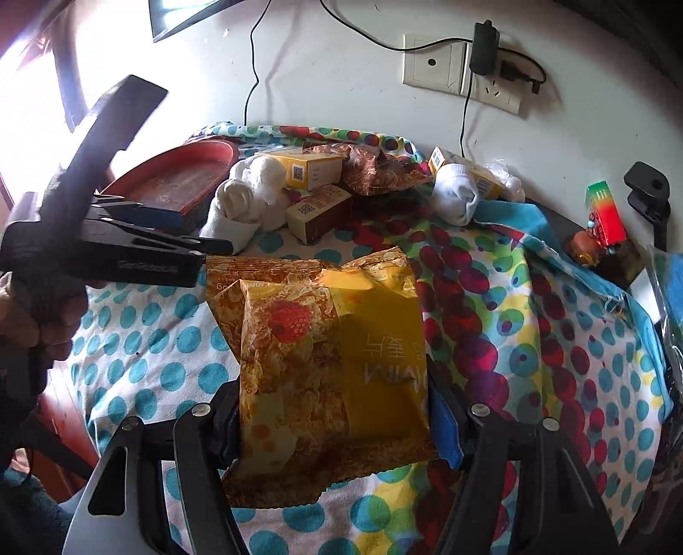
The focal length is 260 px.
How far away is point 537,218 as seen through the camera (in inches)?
8.66

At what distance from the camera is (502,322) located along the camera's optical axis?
178mm

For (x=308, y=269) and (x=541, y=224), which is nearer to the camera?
(x=308, y=269)

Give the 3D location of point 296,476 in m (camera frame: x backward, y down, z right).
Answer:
(-0.073, 0.063, -0.015)

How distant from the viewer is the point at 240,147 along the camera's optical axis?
411 mm

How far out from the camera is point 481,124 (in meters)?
0.29

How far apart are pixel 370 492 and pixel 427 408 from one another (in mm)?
88

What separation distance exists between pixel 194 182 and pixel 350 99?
286 mm

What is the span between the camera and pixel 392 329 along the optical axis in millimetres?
88

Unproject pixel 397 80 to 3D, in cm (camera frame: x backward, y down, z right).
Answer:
(-29.5, -31.8, 8.7)

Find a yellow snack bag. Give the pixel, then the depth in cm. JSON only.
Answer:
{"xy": [333, 367], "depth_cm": 8.1}

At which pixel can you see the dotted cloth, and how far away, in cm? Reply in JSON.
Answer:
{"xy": [141, 342], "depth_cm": 18.6}

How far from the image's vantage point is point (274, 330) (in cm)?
7.9

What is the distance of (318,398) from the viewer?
0.256 feet

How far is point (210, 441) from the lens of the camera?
62mm

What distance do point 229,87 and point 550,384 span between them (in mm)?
692

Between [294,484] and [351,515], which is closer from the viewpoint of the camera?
[294,484]
